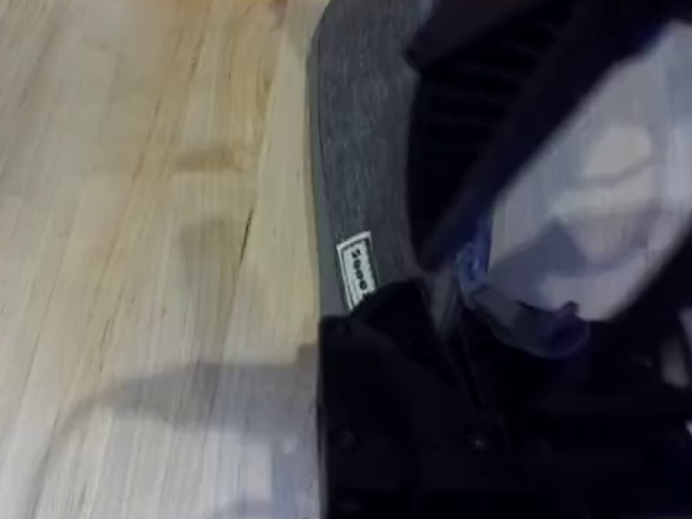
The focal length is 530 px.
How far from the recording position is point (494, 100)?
13.7 cm

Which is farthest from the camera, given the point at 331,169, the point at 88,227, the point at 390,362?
the point at 88,227

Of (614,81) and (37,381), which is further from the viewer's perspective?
(614,81)

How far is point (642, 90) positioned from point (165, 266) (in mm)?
293

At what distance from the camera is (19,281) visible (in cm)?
26.2

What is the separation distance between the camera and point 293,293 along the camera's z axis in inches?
10.71

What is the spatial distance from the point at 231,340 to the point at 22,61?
212mm

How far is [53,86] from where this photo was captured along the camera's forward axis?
0.989 feet

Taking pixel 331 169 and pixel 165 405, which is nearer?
pixel 331 169

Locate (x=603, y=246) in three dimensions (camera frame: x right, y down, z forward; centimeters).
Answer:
(13.6, -0.7, 29.5)

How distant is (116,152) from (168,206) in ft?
0.15

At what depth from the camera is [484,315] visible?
0.18 metres

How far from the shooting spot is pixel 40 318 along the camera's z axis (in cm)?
25.7

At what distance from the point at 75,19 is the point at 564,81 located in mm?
309

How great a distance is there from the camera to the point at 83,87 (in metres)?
0.30

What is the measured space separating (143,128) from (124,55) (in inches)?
2.09

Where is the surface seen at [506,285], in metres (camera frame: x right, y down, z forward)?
(0.082, 0.014, 0.283)

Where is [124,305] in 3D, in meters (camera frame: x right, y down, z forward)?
(-0.112, 0.023, 0.263)

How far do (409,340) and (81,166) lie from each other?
21.8 centimetres

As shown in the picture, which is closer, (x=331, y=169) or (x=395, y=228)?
(x=395, y=228)

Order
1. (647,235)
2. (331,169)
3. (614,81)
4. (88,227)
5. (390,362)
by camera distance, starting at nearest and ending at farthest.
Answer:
1. (390,362)
2. (331,169)
3. (88,227)
4. (647,235)
5. (614,81)

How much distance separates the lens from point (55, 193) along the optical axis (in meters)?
0.28

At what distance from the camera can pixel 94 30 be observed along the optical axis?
0.32m
